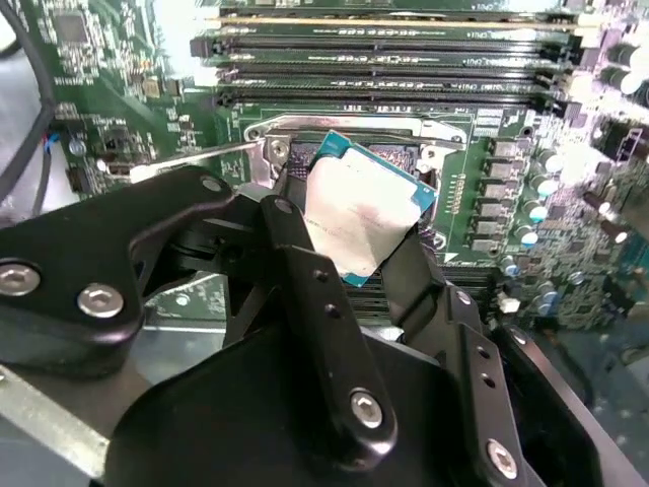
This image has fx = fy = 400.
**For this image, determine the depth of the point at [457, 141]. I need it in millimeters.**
186 millimeters

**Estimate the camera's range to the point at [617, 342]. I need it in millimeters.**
232 millimeters

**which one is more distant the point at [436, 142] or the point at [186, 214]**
the point at [436, 142]

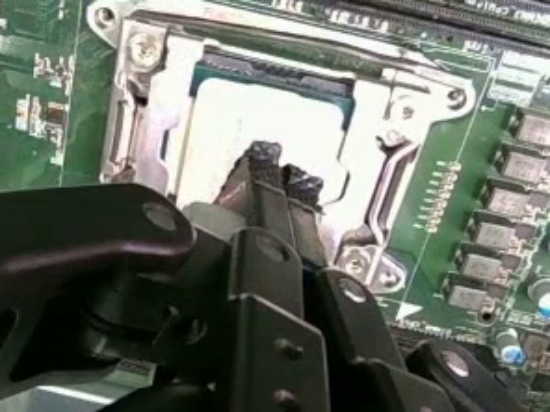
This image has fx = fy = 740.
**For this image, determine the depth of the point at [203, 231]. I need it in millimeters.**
123 millimeters

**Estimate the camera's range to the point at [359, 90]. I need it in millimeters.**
193 millimeters

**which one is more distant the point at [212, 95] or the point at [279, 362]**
the point at [212, 95]

